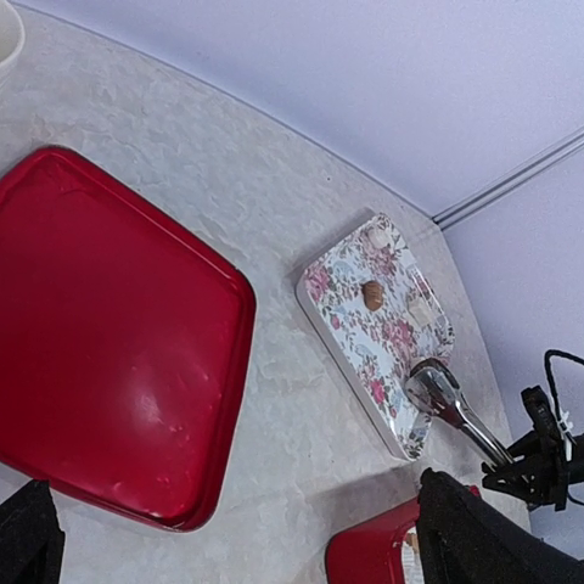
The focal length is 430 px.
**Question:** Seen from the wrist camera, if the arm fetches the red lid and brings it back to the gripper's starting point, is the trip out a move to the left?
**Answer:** yes

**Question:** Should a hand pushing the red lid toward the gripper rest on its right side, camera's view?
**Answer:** no

